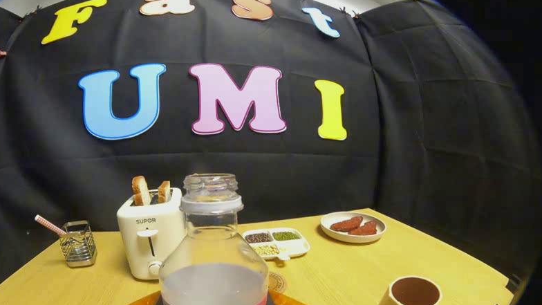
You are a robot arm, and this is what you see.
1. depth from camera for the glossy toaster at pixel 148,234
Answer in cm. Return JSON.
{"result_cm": 31.0}
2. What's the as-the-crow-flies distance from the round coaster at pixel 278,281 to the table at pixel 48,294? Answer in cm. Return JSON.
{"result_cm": 47.7}
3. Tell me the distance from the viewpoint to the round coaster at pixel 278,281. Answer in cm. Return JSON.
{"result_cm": 35.4}
